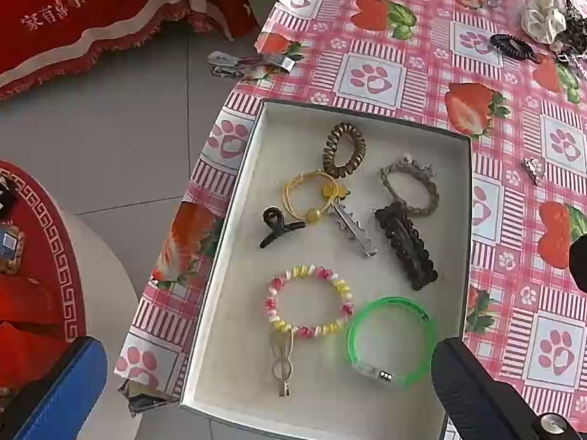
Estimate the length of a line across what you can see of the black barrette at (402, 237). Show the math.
Real size: about 7.9 cm
Edges: (387, 206), (426, 284)
Apparent size = sqrt((426 - 387)^2 + (284 - 206)^2) = 87 px
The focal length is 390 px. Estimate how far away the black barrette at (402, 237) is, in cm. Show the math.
Distance from the camera = focal length * real size / apparent size = 390 * 7.9 / 87 = 35.4 cm
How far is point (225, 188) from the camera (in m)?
0.38
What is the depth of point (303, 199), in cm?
36.2
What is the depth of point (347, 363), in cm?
30.9
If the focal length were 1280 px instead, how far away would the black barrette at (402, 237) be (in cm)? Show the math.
Distance from the camera = focal length * real size / apparent size = 1280 * 7.9 / 87 = 116.2 cm
